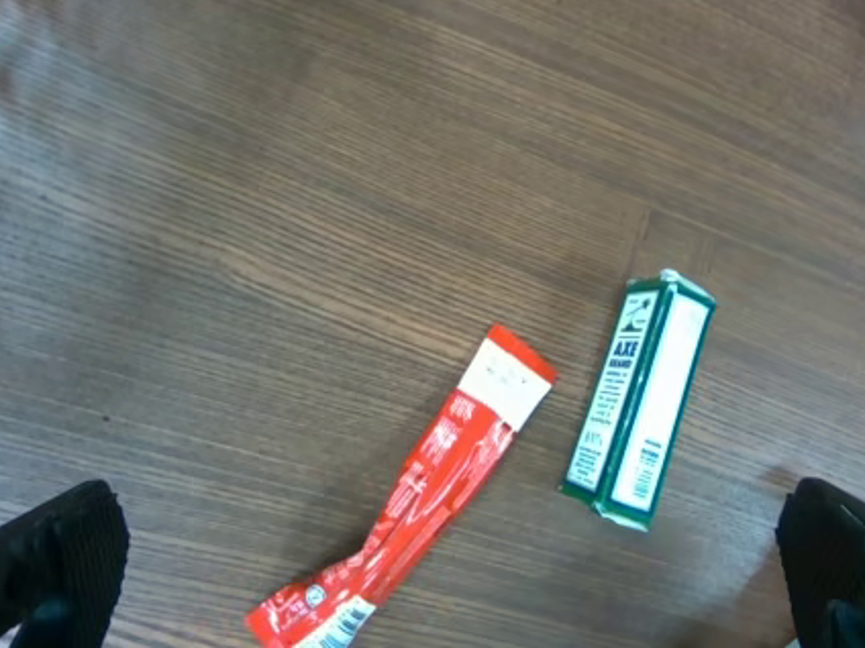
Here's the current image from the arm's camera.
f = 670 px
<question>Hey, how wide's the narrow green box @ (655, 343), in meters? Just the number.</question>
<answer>0.035</answer>
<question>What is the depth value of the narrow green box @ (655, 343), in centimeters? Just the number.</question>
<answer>26.2</answer>
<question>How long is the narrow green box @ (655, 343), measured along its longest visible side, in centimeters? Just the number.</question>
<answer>9.9</answer>
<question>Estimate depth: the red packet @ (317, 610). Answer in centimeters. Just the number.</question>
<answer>23.8</answer>
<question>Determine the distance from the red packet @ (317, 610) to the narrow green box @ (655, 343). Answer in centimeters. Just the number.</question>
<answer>16.2</answer>
